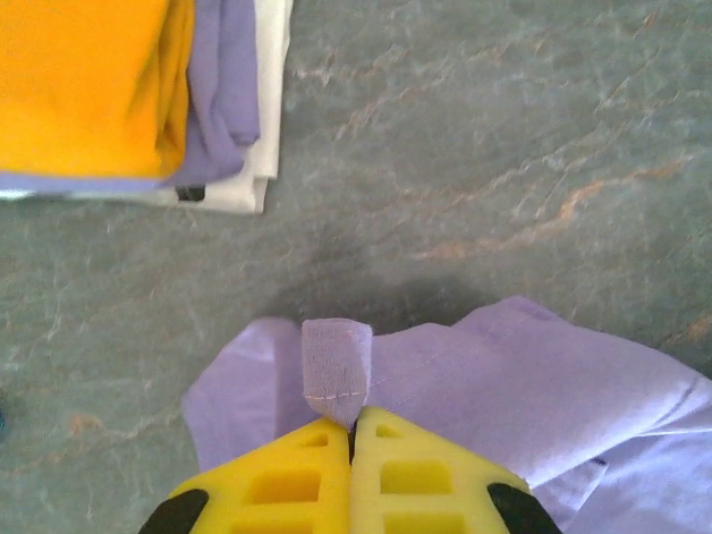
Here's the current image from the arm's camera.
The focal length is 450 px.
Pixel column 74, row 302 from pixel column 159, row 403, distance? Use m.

0.076

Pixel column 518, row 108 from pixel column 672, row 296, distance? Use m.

0.150

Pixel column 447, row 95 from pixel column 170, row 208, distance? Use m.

0.172

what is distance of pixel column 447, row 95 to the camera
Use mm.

259

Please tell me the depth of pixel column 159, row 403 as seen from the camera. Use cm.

26.0

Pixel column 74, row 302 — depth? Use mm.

254

